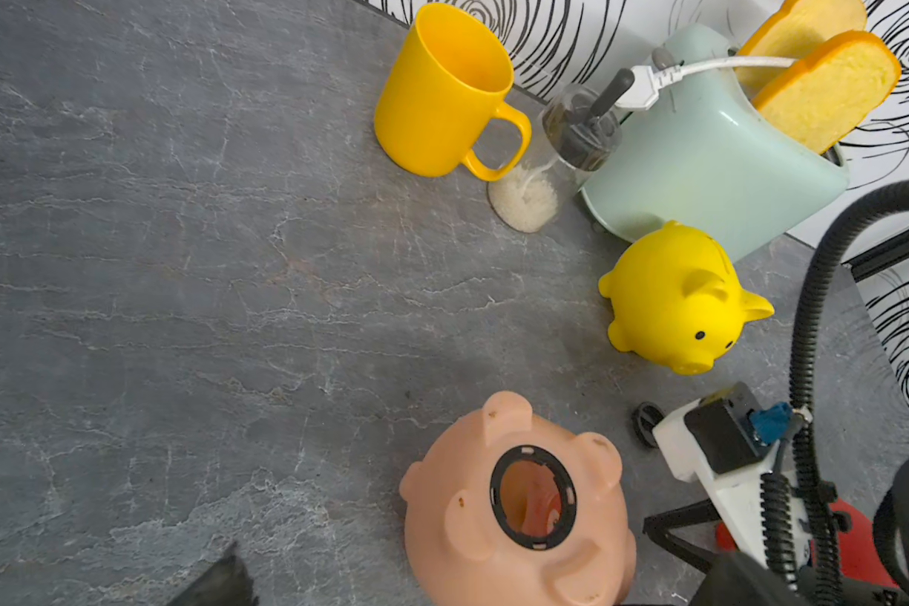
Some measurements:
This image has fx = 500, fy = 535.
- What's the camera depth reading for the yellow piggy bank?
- 16 inches.
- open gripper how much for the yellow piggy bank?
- 4 inches.
